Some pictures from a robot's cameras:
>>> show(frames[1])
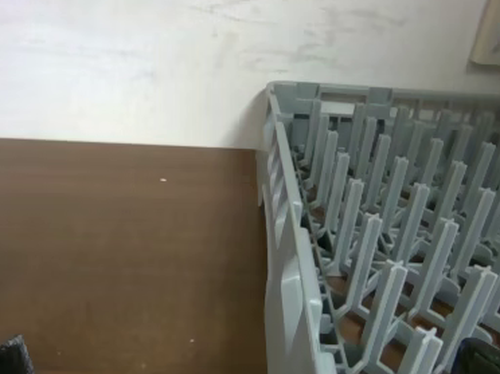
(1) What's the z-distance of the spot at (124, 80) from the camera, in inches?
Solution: 22.6 inches
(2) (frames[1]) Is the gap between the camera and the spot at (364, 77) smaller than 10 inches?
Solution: no
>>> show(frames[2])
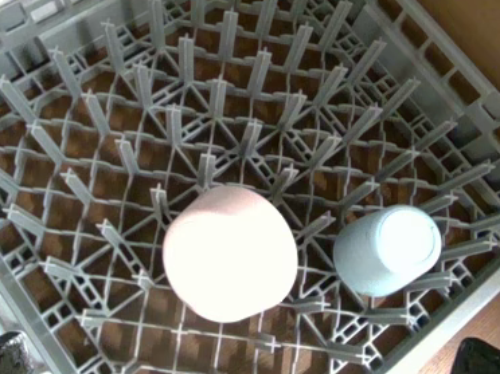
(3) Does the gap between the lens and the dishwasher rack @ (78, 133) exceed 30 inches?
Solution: no
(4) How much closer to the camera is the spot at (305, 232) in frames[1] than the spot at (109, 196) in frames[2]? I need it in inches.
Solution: 7.6 inches
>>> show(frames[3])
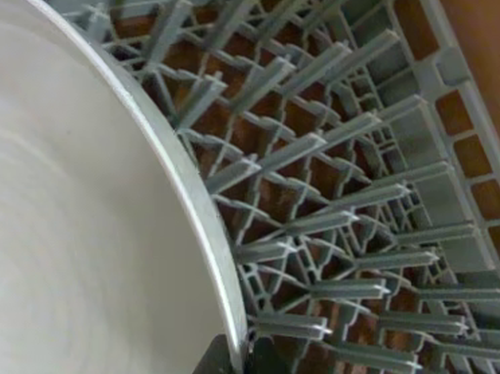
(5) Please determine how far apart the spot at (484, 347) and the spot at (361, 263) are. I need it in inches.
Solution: 5.2 inches
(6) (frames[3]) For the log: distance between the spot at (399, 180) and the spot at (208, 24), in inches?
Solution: 8.1 inches
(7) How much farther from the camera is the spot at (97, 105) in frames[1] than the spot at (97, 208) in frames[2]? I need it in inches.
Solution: 5.6 inches
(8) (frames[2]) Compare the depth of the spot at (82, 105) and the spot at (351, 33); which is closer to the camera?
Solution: the spot at (82, 105)
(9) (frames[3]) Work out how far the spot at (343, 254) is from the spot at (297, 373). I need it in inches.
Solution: 4.0 inches
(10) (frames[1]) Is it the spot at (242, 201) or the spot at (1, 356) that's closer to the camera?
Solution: the spot at (1, 356)
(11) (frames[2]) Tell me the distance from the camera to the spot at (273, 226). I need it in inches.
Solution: 14.3 inches
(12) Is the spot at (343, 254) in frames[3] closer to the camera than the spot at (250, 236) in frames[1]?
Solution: yes
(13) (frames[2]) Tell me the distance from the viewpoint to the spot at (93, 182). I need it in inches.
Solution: 17.8 inches
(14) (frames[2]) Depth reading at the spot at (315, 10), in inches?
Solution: 21.5 inches
